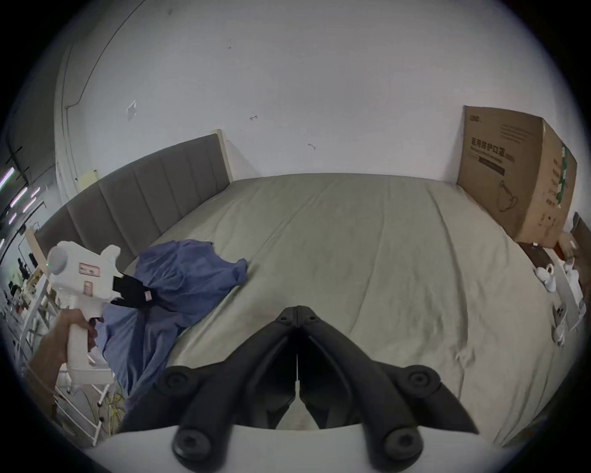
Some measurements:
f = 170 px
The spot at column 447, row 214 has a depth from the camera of 47.8 cm.
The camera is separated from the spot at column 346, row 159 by 90.7 cm.
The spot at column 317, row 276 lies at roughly 35.9 cm from the camera.
